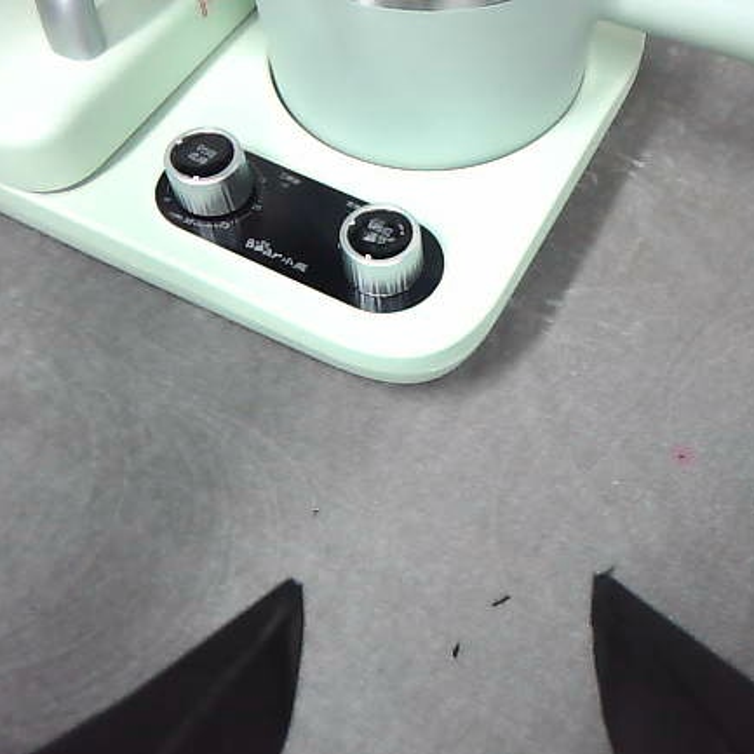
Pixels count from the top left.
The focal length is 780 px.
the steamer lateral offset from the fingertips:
left by 9 mm
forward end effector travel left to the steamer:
234 mm
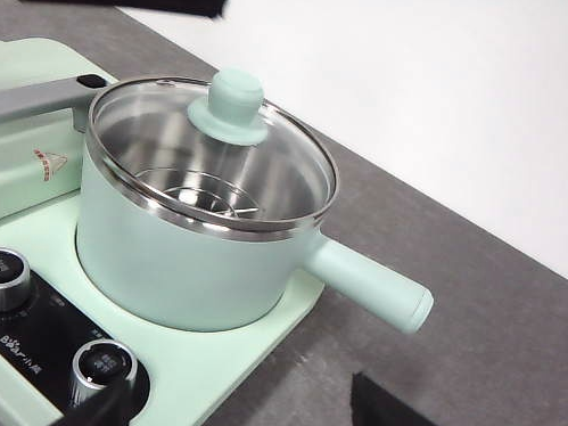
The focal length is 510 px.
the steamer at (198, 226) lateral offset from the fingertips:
left by 22 mm
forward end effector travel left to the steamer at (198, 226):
152 mm
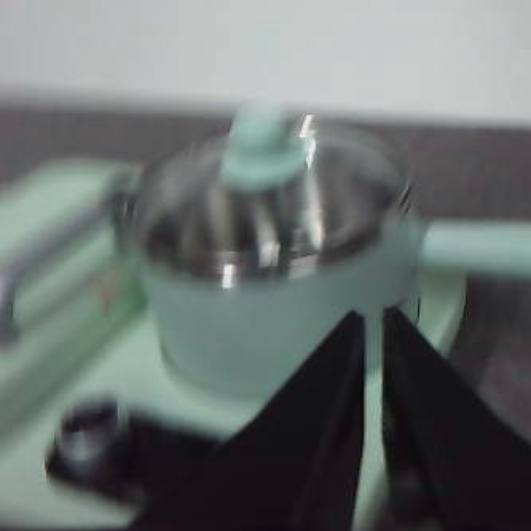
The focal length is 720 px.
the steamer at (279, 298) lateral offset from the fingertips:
left by 43 mm
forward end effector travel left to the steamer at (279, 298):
188 mm
